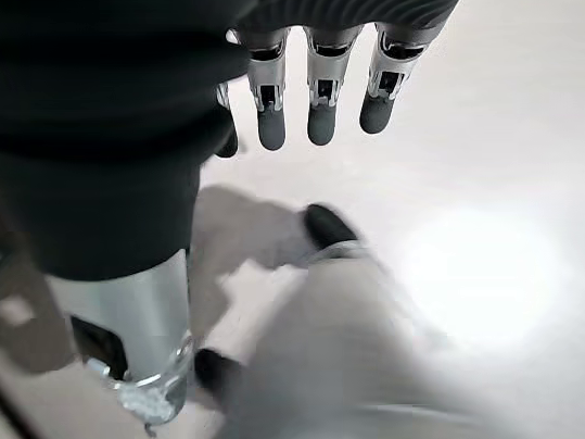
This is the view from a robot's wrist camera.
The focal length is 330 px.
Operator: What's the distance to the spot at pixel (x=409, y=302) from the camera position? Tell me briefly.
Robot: Its depth is about 0.514 m.
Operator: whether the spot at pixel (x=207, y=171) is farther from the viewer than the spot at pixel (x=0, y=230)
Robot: No
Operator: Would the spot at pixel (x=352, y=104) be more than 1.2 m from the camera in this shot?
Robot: No
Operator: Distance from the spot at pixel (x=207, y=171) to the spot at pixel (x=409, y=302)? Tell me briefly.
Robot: I'd say 0.391 m.
